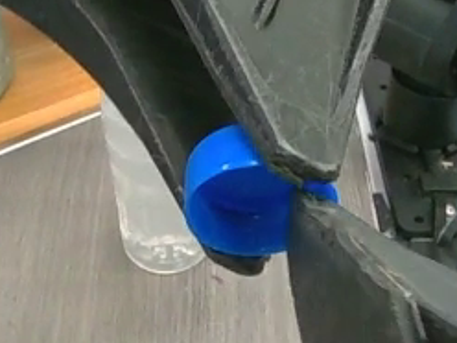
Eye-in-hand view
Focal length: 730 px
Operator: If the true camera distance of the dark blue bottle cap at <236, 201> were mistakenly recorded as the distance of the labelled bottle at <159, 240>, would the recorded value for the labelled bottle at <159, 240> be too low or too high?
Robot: too low
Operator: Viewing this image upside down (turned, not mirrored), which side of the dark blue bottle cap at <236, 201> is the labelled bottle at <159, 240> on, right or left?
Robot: right
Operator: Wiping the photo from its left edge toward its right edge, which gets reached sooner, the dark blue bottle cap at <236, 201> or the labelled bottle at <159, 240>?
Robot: the labelled bottle
